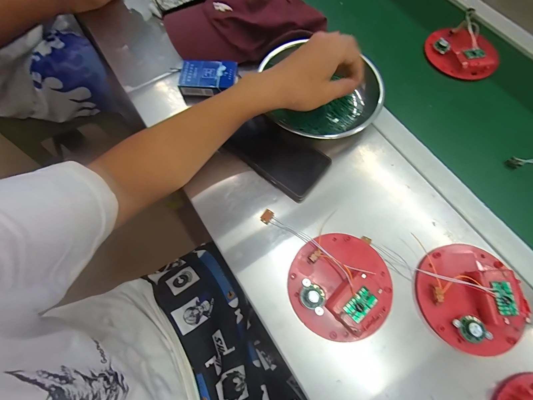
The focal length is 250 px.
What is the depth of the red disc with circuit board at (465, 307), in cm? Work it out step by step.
Endpoints: (416, 300), (526, 300)
Physical size ≈ 13.0 cm
Size in the image = 526 - 416 = 110 px
Depth = focal length · physical size / size in the image = 250 · 13.0 / 110 = 29.5 cm
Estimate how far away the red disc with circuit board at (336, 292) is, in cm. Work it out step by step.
Endpoints: (341, 233), (341, 342)
Physical size ≈ 13.0 cm
Size in the image = 342 - 233 = 109 px
Depth = focal length · physical size / size in the image = 250 · 13.0 / 109 = 29.8 cm
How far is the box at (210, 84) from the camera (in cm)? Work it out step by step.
Endpoints: (177, 82), (237, 81)
Physical size ≈ 9.6 cm
Size in the image = √((237 - 177)² + (82 - 81)²) = 60 px
Depth = focal length · physical size / size in the image = 250 · 9.6 / 60 = 40.0 cm
